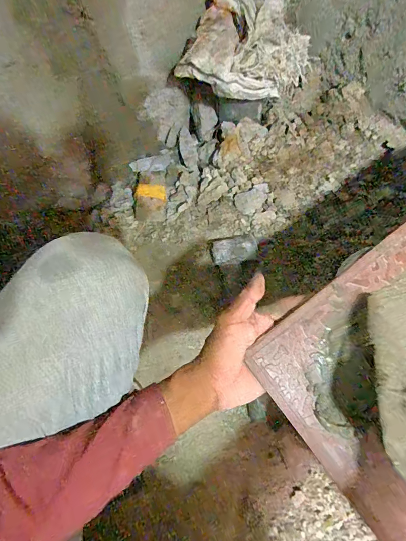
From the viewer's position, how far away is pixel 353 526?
0.534m

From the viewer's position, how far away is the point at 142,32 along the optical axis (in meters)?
0.567

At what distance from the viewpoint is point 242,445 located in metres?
0.567

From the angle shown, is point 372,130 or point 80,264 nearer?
point 80,264

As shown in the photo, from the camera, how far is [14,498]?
27.2cm

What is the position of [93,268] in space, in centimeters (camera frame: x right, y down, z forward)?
(-8.8, -0.1, 26.8)

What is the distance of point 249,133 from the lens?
65.6 cm

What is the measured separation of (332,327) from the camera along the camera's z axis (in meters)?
0.372

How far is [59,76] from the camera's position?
1.737 ft

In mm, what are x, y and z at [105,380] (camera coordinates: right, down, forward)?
(-87, 99, 302)

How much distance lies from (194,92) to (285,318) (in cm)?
57.1

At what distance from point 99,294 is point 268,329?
194 mm

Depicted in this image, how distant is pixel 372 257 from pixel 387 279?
0.029 meters

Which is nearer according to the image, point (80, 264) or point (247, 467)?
point (80, 264)

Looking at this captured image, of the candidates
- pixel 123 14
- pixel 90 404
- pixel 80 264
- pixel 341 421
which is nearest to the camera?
pixel 80 264

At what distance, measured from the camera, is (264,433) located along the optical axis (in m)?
0.569

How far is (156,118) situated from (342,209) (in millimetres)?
452

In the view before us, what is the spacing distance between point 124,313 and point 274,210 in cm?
44.2

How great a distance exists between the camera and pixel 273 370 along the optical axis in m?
0.366

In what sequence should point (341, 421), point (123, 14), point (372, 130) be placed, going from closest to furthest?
point (341, 421) → point (123, 14) → point (372, 130)

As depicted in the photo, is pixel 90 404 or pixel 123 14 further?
pixel 123 14

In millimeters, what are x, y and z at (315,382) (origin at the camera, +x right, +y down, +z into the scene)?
(121, 121, 366)

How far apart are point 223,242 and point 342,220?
0.219 meters
